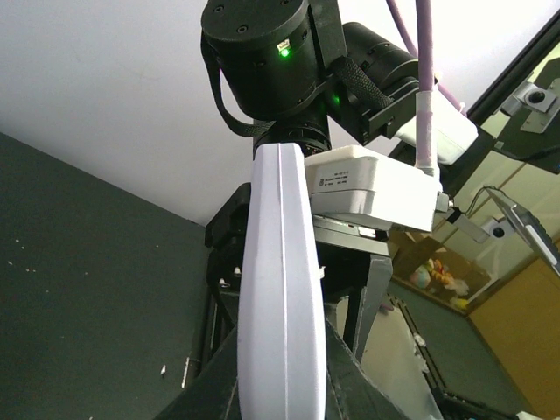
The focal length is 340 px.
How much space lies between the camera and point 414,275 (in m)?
3.445

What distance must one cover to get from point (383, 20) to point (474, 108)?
0.889 feet

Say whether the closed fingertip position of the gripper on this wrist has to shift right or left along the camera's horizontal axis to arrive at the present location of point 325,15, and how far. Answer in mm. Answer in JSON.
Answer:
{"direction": "right", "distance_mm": 25}

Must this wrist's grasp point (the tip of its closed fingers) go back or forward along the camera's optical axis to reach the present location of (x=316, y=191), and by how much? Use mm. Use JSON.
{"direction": "forward", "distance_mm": 77}

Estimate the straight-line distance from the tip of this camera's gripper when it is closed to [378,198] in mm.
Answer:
69

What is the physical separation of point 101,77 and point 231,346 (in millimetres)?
672

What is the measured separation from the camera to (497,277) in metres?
3.493

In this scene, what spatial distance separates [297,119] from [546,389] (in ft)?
12.035

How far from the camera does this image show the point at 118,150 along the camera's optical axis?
2.205ft

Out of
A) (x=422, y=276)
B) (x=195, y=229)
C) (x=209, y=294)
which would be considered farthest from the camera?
(x=422, y=276)

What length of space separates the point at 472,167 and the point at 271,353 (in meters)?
0.441

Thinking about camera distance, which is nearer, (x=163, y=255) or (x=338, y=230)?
(x=338, y=230)

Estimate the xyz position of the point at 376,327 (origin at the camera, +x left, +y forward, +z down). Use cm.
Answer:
(-22.8, 81.7, 27.4)

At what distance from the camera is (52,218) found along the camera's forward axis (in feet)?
1.682

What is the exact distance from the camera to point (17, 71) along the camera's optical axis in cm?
58.8

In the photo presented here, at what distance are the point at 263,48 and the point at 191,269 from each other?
19.24 inches

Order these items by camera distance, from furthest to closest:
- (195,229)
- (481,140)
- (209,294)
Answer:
(195,229) → (209,294) → (481,140)

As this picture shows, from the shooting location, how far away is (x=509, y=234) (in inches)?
30.99

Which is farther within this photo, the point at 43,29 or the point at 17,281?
the point at 43,29

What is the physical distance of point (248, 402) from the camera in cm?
5.9

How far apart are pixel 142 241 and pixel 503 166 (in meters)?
3.219

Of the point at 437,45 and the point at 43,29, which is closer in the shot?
the point at 43,29

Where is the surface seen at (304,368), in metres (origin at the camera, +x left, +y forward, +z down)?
(-0.004, 0.060, 0.027)

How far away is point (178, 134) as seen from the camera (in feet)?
2.193

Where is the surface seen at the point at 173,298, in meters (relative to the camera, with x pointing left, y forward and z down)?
(0.166, 0.530, 0.133)

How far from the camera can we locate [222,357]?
69mm

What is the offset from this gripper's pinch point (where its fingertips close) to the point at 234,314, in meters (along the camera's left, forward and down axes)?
(0.027, 0.100, 0.025)
